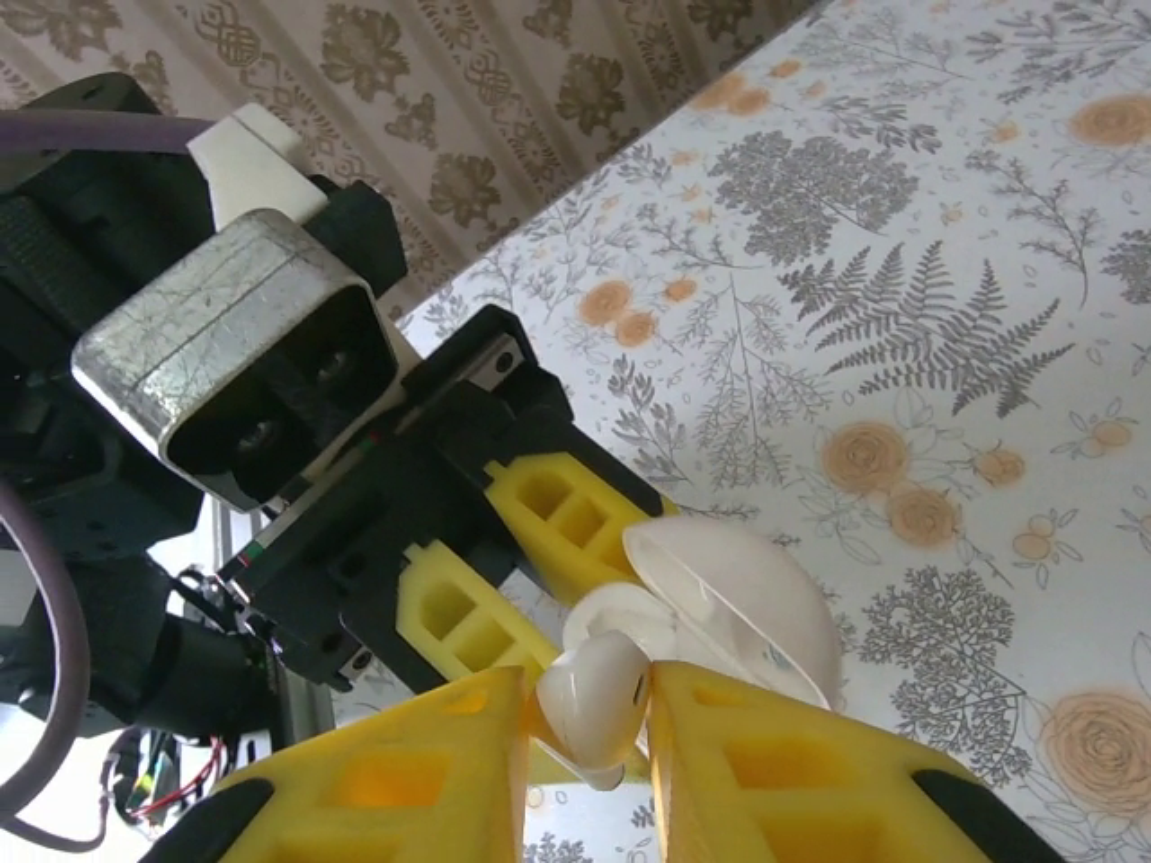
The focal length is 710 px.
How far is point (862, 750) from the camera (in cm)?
6.7
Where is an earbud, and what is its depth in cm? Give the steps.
Pixel: (588, 700)
Edge pixels: (566, 766), (615, 632)
Size in pixels = sqrt((615 - 566)^2 + (766 - 632)^2) = 143 px
True size: about 1.8 cm
Distance from the camera = focal length * true size / size in pixels = 710 * 1.8 / 143 = 8.9 cm
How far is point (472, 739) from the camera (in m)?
0.070
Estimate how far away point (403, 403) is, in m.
0.180
